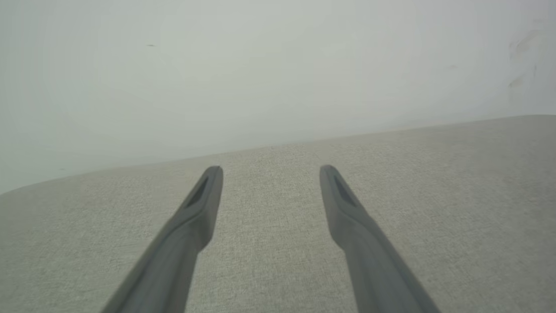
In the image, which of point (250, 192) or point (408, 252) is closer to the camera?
point (408, 252)

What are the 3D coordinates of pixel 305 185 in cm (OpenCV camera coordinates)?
(3.4, 3.5, 29.9)

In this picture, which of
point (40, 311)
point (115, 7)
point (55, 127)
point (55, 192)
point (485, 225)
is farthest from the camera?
point (55, 127)

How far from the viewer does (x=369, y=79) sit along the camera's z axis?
1.800 feet

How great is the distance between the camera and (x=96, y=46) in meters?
0.44

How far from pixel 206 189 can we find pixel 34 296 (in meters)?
0.23

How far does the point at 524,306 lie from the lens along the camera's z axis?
15.9cm

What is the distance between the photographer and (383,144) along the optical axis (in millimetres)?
385

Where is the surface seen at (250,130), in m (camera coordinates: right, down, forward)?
(-0.061, -0.060, 0.562)

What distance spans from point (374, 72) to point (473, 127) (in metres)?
0.22

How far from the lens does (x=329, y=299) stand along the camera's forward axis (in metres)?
0.18

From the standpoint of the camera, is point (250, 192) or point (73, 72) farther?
point (73, 72)

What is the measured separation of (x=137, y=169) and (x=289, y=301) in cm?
32.5

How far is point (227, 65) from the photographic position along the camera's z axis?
1.610ft

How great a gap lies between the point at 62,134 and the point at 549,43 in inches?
46.05

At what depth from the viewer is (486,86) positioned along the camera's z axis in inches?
23.57

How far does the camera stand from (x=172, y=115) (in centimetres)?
52.1

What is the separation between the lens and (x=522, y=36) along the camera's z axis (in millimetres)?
550

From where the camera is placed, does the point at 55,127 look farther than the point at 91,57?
Yes

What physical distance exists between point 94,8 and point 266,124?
1.244 ft

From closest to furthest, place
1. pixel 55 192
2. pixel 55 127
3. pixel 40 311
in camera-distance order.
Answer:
1. pixel 40 311
2. pixel 55 192
3. pixel 55 127

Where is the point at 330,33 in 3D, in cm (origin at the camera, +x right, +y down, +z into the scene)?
(10.7, -25.0, 49.0)

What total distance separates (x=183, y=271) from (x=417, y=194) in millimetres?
268
